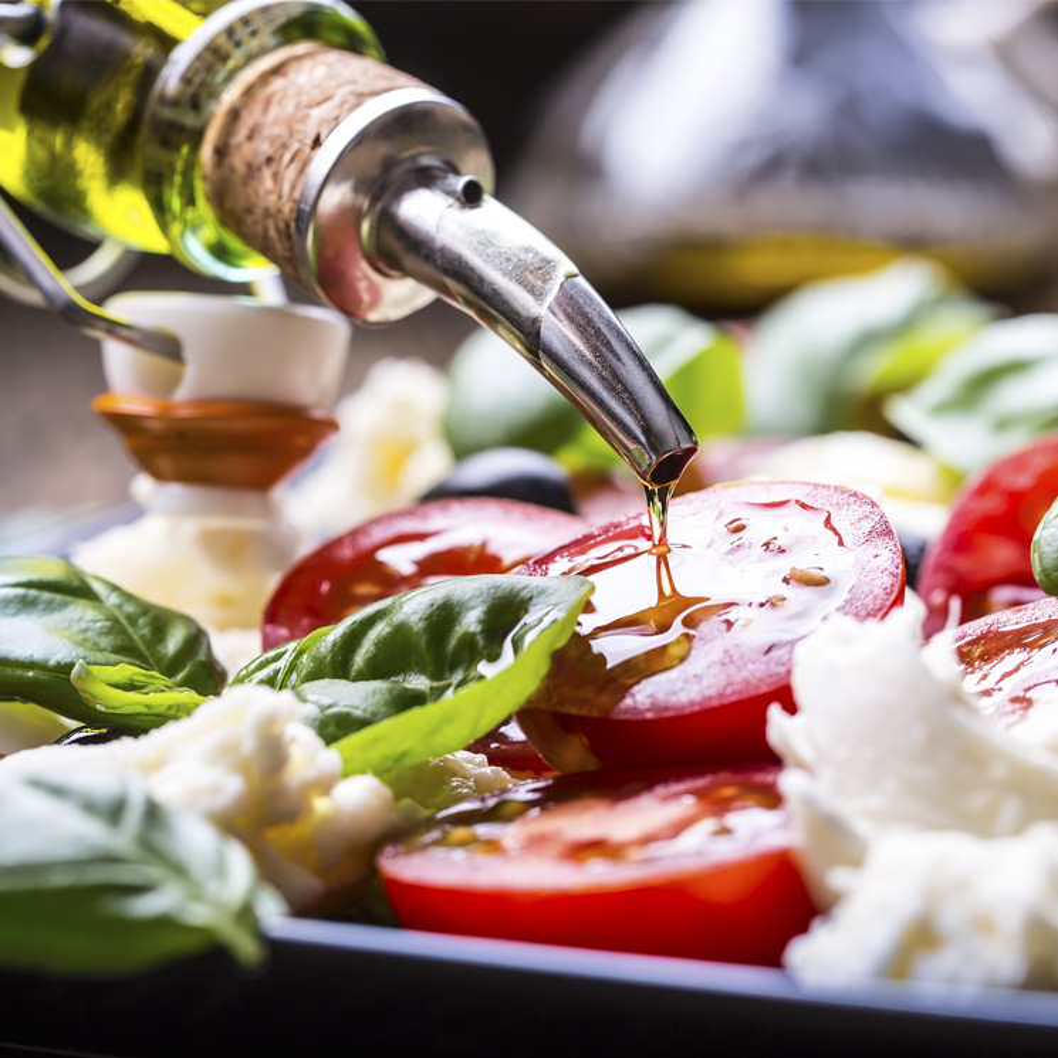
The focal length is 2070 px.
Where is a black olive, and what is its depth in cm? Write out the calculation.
Position in the image: (509, 479)
Edges: (433, 486), (568, 482)
Size in pixels = √((568 − 433)² + (486 − 482)²) = 135 px
Real size ≈ 2.3 cm
Depth = focal length × real size ÷ size in pixels = 2070 × 2.3 ÷ 135 = 35.3 cm
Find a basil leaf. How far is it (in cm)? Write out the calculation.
Position in the image: (426, 666)
Edges: (233, 680), (585, 601)
Size in pixels = √((585 − 233)² + (680 − 601)²) = 361 px
Real size ≈ 4.2 cm
Depth = focal length × real size ÷ size in pixels = 2070 × 4.2 ÷ 361 = 24.1 cm
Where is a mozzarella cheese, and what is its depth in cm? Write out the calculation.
Position in the image: (196, 564)
Edges: (71, 555), (284, 570)
Size in pixels = √((284 − 71)² + (570 − 555)²) = 214 px
Real size ≈ 3.5 cm
Depth = focal length × real size ÷ size in pixels = 2070 × 3.5 ÷ 214 = 33.9 cm
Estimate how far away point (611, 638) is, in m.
0.244
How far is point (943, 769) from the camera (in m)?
0.218
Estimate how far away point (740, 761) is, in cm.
23.7
